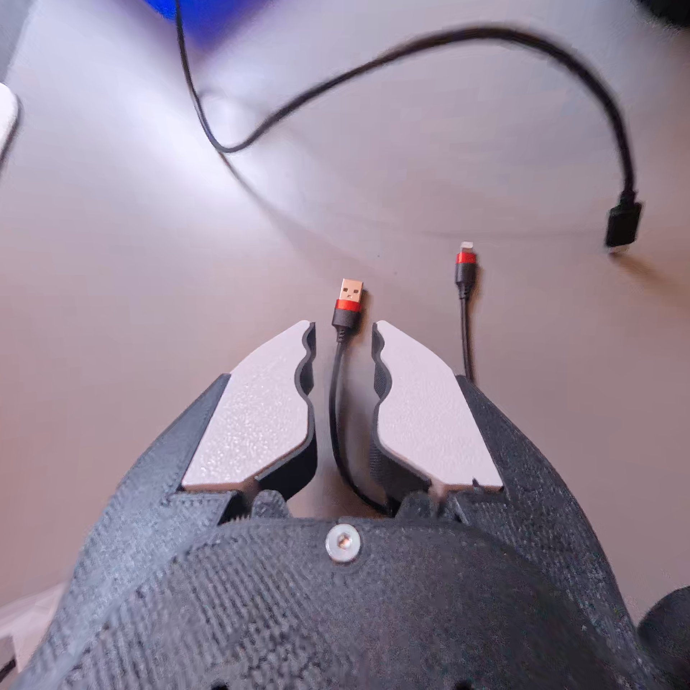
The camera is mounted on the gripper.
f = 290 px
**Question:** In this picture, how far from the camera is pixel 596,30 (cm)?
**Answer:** Its depth is about 18.3 cm.

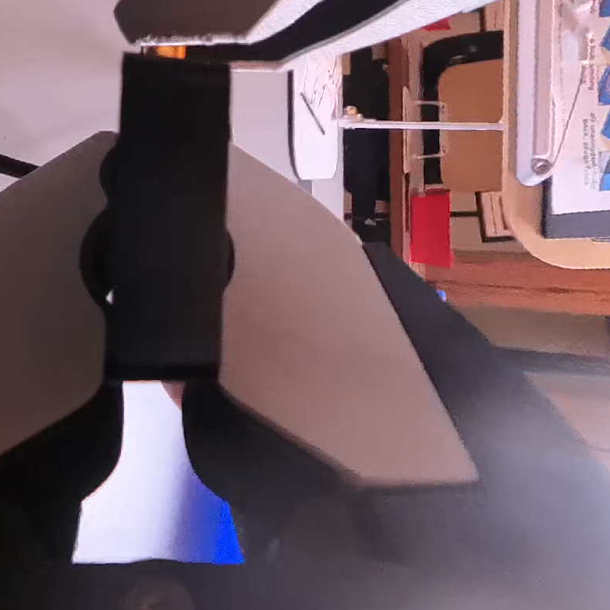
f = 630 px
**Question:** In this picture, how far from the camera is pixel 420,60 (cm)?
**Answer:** Its depth is about 200.4 cm.

